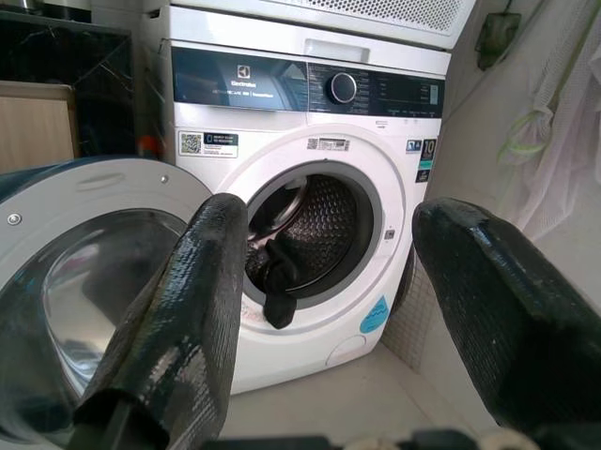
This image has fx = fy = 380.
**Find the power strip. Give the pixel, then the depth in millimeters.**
I don't see the power strip anywhere in the frame.

**Seen from the camera, which is farther off, pixel (569, 96) or pixel (335, 365)? Tell me briefly.**
Probably pixel (335, 365).

**Is the distance from the camera to pixel (452, 314) smaller than the distance from the camera to the perforated metal drum?**
yes

